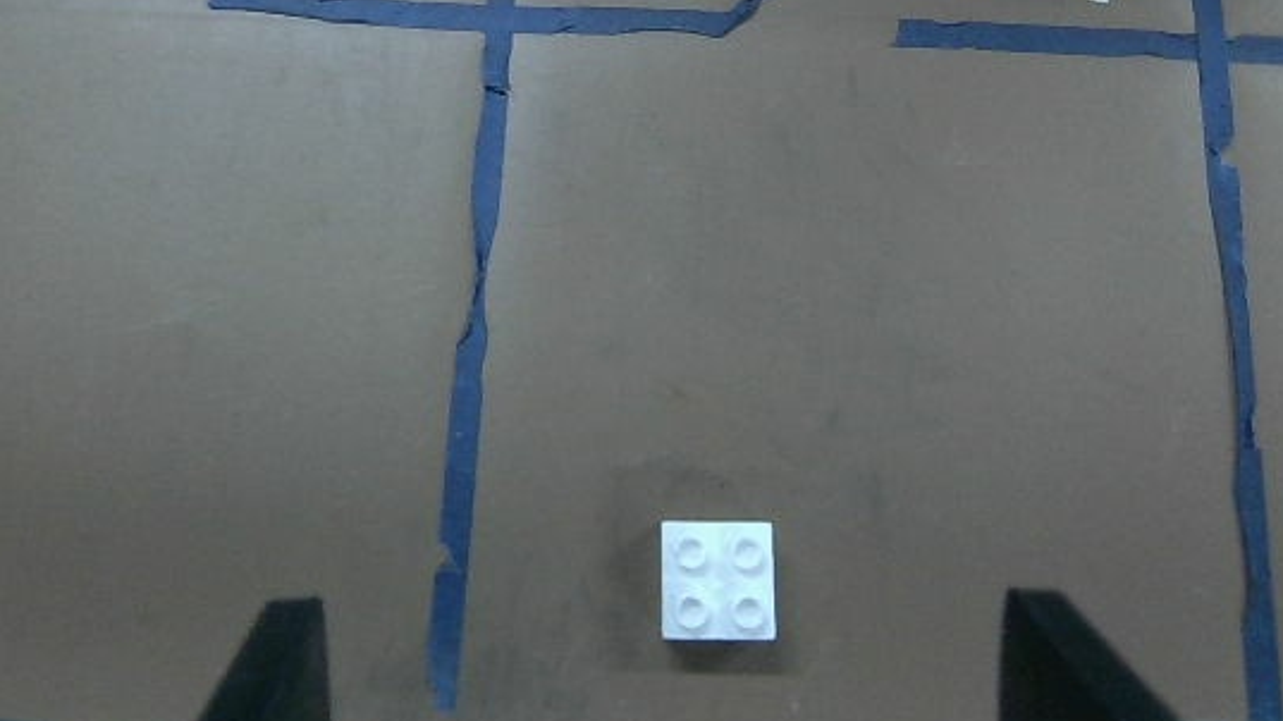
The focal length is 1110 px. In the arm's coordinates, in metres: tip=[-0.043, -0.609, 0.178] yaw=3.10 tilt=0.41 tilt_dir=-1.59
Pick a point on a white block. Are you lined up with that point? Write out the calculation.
White block: pixel (717, 562)
Where the gripper would land: (626, 595)
Error right in the picture ≈ 0.026 m
Error up in the picture ≈ 0.009 m
Picture right, in the arm's axes = (cos(yaw), sin(yaw)) = (cos(3.10), sin(3.10)) = (-0.999, 0.042)
Picture up, in the arm's axes = (-sin(yaw), cos(yaw)) = (-0.042, -0.999)
Move = error right * picture right + error up * picture up = 0.026 * (-0.999, 0.042) + 0.009 * (-0.042, -0.999) = (-0.026, -0.008) m
Goal = tip + move = (-0.043, -0.609) + (-0.026, -0.008) = (-0.069, -0.617) m
Length of the move = sqrt((-0.026)^2 + (-0.008)^2) = 0.027 m
Lined up (within 0.02 m)? 0.027 >= 0.02, so no
